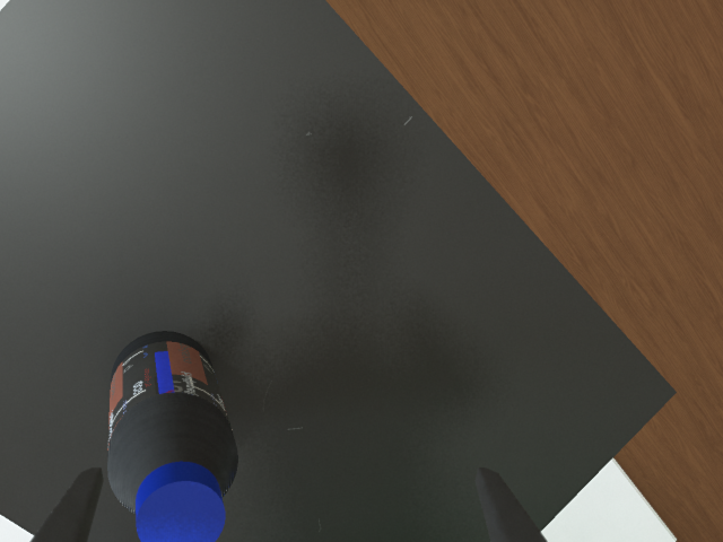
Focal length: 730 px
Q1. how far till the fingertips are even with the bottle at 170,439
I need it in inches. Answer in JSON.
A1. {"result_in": 3.9}

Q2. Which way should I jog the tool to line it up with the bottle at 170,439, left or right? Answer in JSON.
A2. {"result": "left"}

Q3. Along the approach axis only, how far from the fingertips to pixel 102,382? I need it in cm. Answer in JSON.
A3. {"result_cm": 18.1}

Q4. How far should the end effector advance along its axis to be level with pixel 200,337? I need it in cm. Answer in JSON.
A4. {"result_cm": 19.6}

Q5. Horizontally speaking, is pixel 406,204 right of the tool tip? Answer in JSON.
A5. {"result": true}

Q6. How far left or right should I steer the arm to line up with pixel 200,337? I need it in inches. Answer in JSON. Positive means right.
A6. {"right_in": -1.8}

